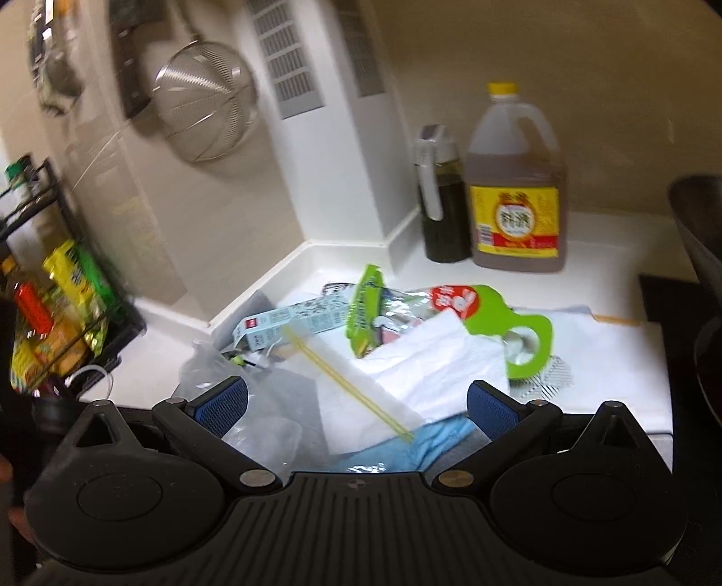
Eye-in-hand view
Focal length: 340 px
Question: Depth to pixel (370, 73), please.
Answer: 0.396 m

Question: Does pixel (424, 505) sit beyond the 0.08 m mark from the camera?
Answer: No

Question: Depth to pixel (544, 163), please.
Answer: 0.332 m

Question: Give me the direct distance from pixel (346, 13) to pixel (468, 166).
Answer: 0.278 m

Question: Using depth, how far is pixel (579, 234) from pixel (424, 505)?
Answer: 0.528 m

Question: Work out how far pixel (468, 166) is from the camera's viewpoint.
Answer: 0.385 m

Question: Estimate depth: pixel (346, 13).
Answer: 0.335 m

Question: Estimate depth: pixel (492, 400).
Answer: 0.106 m

